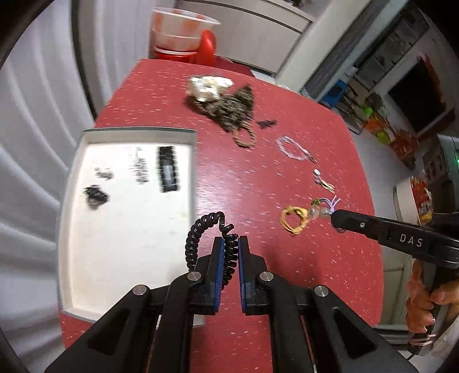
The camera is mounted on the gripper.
So how far away from us is the black clip in this picture (m)? Leave out the unit.
0.259

Distance between the black clip at (x=168, y=169) and the white tray at (x=126, y=224) please
(in m) Leave out the unit.
0.105

Give me the depth of the white tray. (in m) Leave out the unit.
0.216

how wide would u say the black clip is
(in m) Leave out the unit.
0.028

